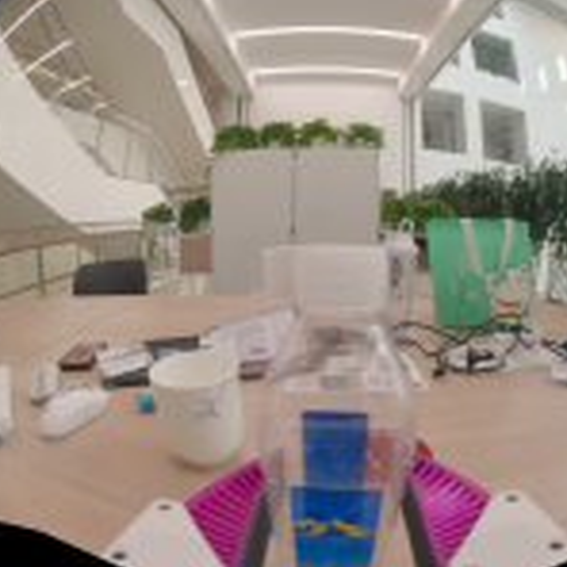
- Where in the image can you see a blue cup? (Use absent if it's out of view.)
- absent
- Locate a green bag with one point. (Use absent if it's out of view.)
- column 480, row 270
